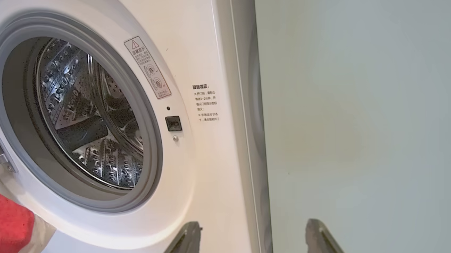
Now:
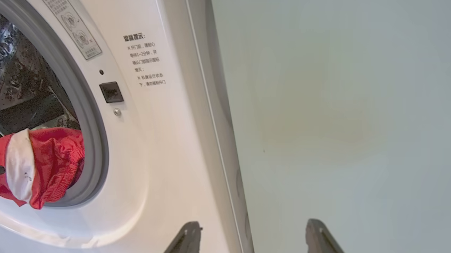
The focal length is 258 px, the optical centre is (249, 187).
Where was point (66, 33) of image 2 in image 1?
[146, 79]
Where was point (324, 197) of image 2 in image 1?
[335, 212]
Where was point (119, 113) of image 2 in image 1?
[177, 139]
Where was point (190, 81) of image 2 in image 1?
[237, 119]
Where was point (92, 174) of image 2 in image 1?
[144, 186]
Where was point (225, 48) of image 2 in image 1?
[266, 97]
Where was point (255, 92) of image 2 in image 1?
[285, 129]
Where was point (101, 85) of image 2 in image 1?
[166, 118]
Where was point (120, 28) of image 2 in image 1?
[191, 79]
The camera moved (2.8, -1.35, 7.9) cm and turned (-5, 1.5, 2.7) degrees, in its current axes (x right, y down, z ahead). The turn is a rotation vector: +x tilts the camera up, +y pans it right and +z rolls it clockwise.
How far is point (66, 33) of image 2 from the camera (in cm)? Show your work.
Same point in image 1: (146, 79)
Lens distortion: too large to triangulate
Depth ~ 25.5 cm
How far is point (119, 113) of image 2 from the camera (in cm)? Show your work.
Same point in image 1: (177, 139)
Lens distortion: small
Without the rotation = (177, 139) rotated by (5, -1.5, -2.7) degrees = (165, 119)
Parallax in x = 165 - 119 = 46 px
Pixels from centre = 165 - 249 = -84 px
Depth = (focal length * move right - pixels from centre * move ahead) / parallax = (258 * 2.8 - (-84) * 7.9) / 46 = (722.4 - (-663.6)) / 46 = 1386 / 46 = 30.1 cm
